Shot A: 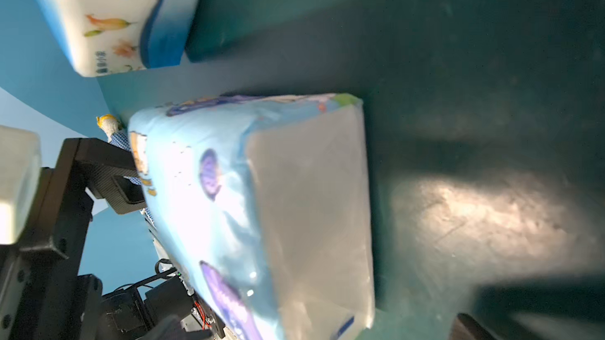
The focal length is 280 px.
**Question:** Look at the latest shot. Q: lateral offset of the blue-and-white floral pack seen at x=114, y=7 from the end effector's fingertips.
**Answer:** Left by 10.0 centimetres.

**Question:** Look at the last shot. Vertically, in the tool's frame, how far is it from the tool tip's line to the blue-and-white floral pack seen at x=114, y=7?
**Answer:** Up by 9.7 centimetres.

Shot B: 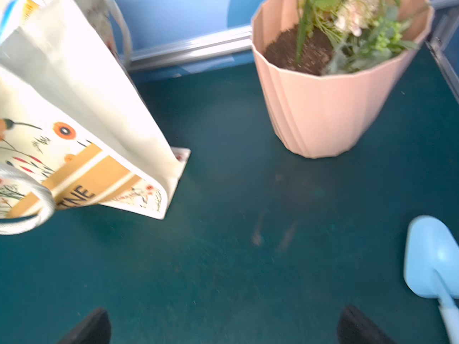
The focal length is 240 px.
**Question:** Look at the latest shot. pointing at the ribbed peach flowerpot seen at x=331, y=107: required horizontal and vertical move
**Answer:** Right by 13.4 centimetres / up by 3.9 centimetres.

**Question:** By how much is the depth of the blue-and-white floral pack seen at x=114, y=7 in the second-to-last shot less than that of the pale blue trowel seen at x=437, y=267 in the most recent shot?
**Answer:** 16.0 centimetres.

